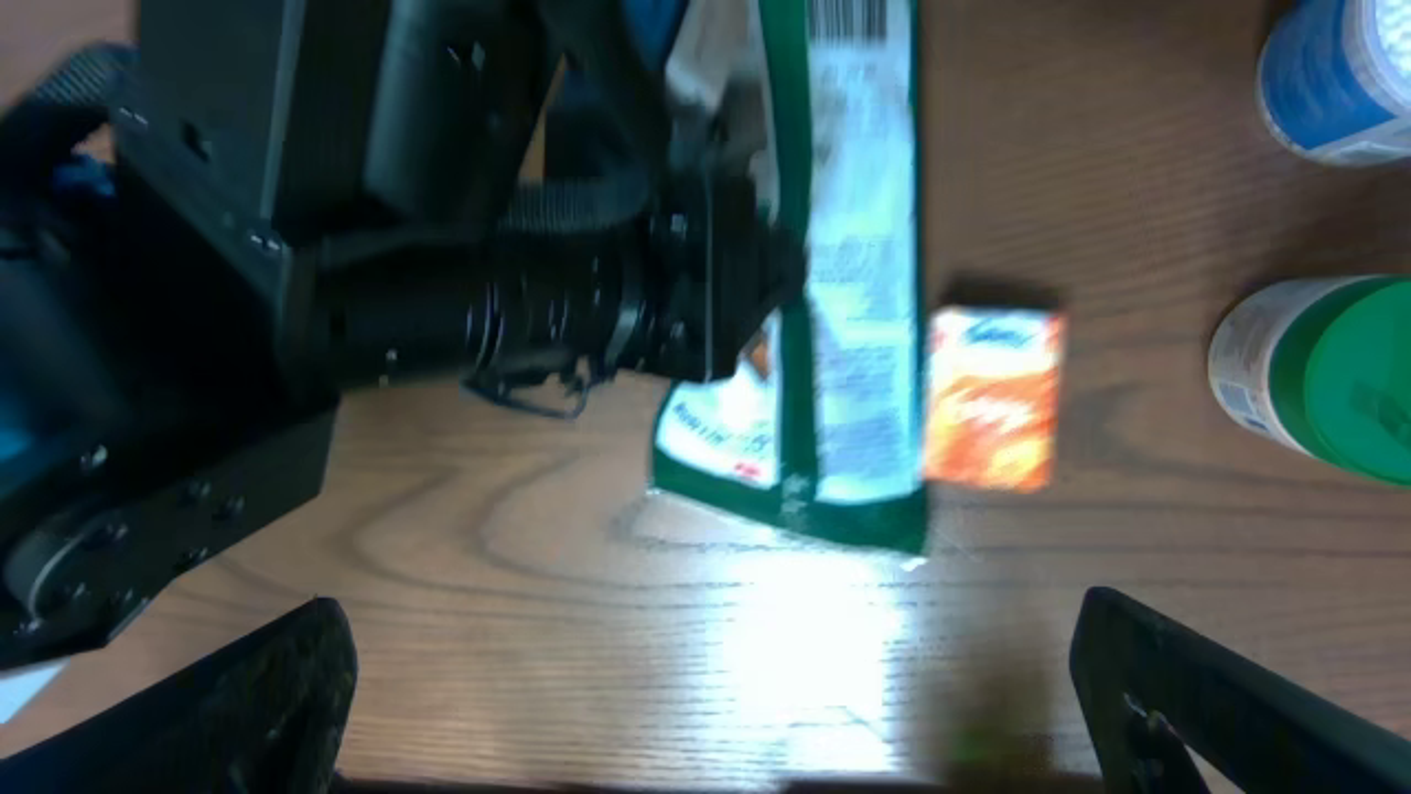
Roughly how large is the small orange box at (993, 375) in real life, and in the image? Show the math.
Physical span ≈ 7.6 cm
Endpoints: (984, 485), (999, 310)
Span in the image = √((999 − 984)² + (485 − 310)²) = 176 px
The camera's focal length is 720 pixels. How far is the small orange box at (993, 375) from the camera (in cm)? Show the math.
Distance = focal length × physical span ÷ span in the image = 720 × 7.6 ÷ 176 = 31.1 cm
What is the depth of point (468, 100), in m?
0.14
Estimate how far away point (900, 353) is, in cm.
31.5
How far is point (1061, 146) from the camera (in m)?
0.31
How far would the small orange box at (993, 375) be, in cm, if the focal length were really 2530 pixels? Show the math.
Distance = focal length × physical span ÷ span in the image = 2530 × 7.6 ÷ 176 = 109.2 cm
